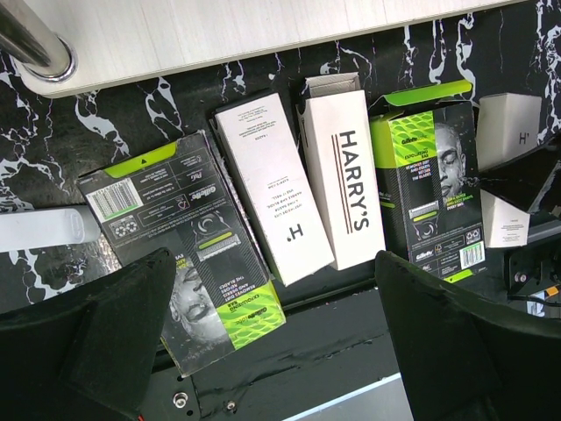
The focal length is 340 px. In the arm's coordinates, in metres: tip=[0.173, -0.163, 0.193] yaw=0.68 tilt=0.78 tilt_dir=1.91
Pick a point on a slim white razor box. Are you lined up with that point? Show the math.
Slim white razor box: at (334, 114)
Spot straight below the gripper: (226, 215)
Offset right in the image ≈ 0.100 m
Offset up in the image ≈ 0.086 m
Image right, in the arm's axes = (cos(yaw), sin(yaw)) = (cos(0.68), sin(0.68)) = (0.778, 0.629)
Image up, in the arm's axes = (-sin(yaw), cos(yaw)) = (-0.629, 0.778)
Move = offset right * image right + offset up * image up = 0.100 * (0.778, 0.629) + 0.086 * (-0.629, 0.778) = (0.024, 0.130) m
New position = tip + move = (0.173, -0.163) + (0.024, 0.130) = (0.197, -0.033) m
Distance to move = sqrt(0.024^2 + 0.130^2) = 0.132 m
Lined up (within 0.02 m)? 0.132 >= 0.02, so no
